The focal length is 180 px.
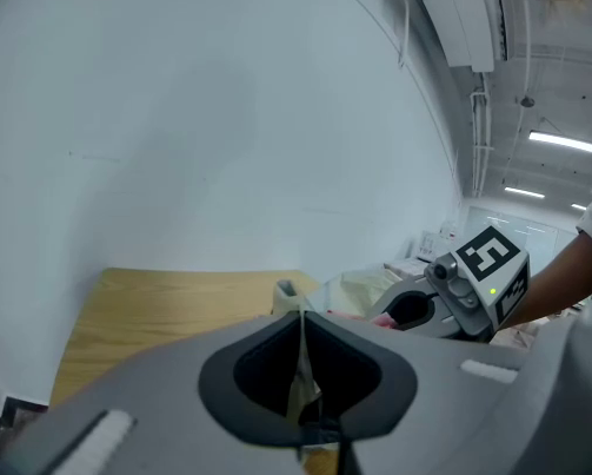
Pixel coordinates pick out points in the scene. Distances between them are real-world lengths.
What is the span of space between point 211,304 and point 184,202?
0.822 feet

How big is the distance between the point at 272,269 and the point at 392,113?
1.050 meters

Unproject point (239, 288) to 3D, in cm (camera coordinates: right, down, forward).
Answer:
(-14.7, 13.3, 44.7)

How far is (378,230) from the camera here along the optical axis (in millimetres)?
992

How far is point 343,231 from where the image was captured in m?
0.787

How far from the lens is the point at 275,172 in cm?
51.5

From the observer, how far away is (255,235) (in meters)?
0.536

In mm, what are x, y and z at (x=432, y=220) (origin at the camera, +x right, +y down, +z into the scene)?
(1624, -173, 1785)

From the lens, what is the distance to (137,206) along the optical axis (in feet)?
1.061

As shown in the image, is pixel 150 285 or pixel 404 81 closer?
pixel 150 285

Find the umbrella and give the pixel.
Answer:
[364, 285]

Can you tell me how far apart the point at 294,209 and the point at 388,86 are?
921 millimetres

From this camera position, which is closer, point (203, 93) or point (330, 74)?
point (203, 93)

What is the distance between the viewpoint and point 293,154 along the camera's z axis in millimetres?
531

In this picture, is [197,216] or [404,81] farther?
[404,81]

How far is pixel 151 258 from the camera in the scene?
1.225 ft

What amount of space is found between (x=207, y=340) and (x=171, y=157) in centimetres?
43.4

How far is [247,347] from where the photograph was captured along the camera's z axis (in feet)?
0.219
